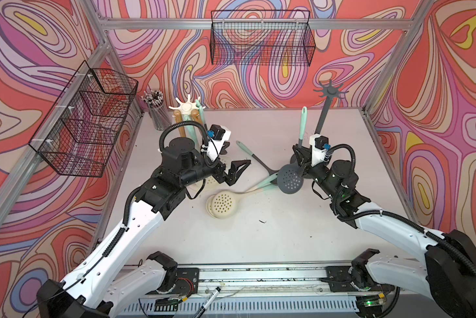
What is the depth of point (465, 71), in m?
0.717
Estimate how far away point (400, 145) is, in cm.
101.4
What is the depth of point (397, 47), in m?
0.987
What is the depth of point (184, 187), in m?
0.538
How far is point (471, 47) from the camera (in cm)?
69.4
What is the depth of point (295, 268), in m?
0.779
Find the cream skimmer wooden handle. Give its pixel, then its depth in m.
(195, 114), 0.650 m
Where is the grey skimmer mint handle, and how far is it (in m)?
(201, 109), 0.675 m
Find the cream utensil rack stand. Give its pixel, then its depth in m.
(187, 107), 0.677 m
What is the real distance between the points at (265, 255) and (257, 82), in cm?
73.9
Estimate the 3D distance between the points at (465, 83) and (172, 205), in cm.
89.2
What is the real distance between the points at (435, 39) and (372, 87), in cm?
35.8
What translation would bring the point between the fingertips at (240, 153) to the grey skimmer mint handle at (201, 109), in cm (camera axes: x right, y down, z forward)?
-11.0, -12.5, -1.4
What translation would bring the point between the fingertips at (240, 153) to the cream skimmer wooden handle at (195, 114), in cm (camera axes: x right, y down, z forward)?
-12.2, -10.9, -3.8
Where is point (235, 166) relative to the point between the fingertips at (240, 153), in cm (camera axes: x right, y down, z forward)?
-1.1, 2.3, -10.0
